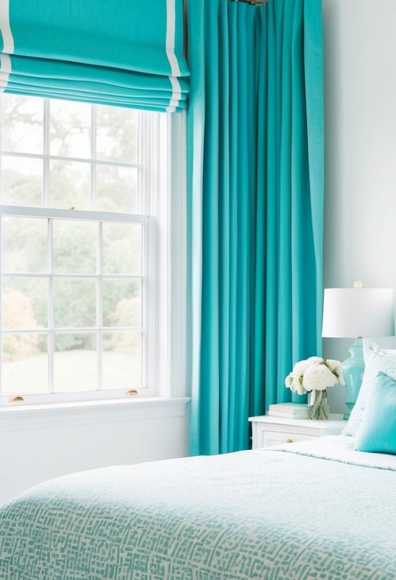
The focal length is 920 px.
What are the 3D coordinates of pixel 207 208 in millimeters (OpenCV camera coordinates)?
(47, -405, 4535)

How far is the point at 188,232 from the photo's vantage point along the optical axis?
459 centimetres

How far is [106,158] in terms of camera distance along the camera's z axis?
4.45 m

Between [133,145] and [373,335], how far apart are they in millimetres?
1511

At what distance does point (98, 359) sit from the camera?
4.41 metres

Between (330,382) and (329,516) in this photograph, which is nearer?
(329,516)

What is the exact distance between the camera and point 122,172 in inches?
177

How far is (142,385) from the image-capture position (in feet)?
15.0

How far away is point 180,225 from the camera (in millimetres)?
4579

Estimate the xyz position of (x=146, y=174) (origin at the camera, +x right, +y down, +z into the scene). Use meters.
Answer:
(-0.26, -0.58, 4.57)

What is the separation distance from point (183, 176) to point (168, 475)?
6.74ft

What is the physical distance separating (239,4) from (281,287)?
1477mm

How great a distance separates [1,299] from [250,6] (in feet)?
6.53

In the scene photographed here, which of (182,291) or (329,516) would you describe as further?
(182,291)

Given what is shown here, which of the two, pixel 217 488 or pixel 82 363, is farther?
pixel 82 363

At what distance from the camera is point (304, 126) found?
14.9 feet

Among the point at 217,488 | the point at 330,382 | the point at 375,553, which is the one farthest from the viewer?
the point at 330,382

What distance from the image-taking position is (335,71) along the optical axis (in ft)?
14.9

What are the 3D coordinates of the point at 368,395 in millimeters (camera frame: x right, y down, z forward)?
(627, 387, 3416)

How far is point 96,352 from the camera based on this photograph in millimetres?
4406

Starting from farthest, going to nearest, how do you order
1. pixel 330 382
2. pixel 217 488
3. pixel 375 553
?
1. pixel 330 382
2. pixel 217 488
3. pixel 375 553

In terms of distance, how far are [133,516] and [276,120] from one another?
2.68 metres

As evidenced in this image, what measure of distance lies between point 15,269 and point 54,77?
34.5 inches
